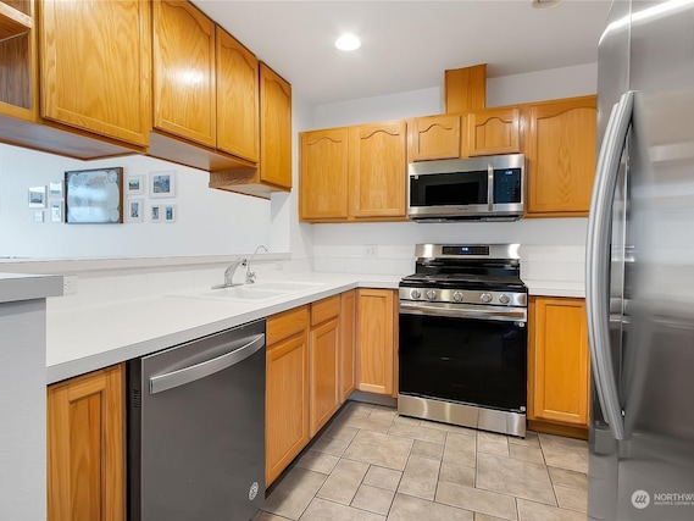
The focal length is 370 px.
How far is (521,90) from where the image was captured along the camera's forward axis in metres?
2.85

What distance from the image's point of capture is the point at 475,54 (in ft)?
8.25

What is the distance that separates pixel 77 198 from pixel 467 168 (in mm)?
3769

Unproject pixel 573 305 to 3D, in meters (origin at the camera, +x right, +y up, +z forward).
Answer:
(1.34, -0.27, 2.26)

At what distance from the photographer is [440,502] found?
1715 millimetres

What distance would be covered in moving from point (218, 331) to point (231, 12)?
5.70 ft

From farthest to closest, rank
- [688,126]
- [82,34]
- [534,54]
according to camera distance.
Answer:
[534,54]
[82,34]
[688,126]

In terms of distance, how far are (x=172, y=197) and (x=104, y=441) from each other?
2855mm

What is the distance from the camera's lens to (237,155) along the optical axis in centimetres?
222

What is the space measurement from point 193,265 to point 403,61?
196cm

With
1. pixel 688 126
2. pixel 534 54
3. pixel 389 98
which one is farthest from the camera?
pixel 389 98

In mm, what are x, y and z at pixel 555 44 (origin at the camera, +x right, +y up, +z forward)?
(1322, 1373, 2416)

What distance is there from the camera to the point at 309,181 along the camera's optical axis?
313cm

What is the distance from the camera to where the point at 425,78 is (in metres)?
2.87

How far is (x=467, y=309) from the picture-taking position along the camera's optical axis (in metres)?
2.37

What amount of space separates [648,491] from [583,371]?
1.90 metres

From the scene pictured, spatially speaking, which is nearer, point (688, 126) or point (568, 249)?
point (688, 126)

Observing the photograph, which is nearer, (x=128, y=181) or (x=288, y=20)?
(x=288, y=20)

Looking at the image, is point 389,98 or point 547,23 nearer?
point 547,23

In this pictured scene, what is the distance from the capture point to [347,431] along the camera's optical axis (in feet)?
7.73

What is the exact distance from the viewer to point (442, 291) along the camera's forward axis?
2.43m

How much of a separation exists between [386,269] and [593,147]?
1673mm

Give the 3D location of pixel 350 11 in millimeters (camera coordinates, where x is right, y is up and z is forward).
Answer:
(17, 1349, 2013)
